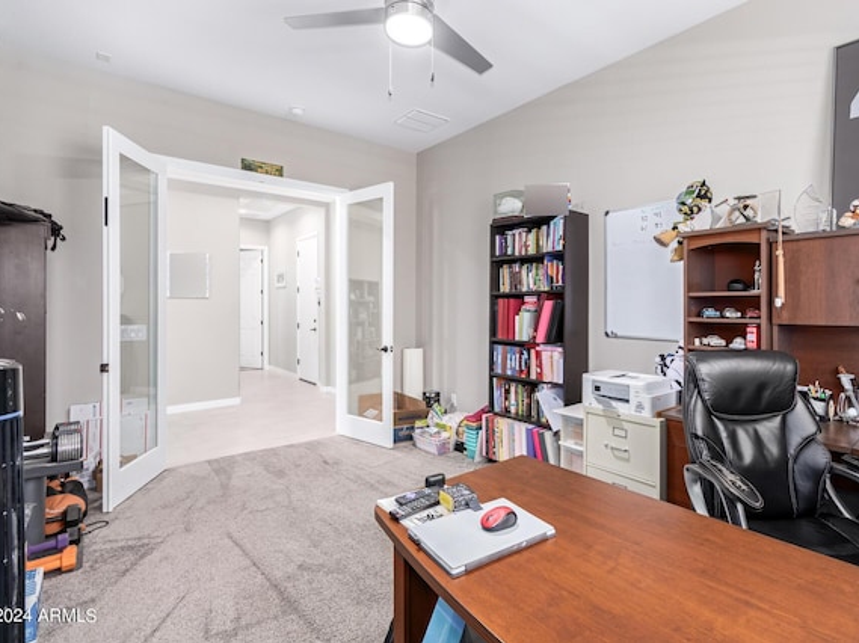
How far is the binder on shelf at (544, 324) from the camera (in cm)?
338.3
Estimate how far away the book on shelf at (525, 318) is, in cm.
356.4
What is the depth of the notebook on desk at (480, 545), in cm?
107.8
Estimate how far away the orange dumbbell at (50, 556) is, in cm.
218.8
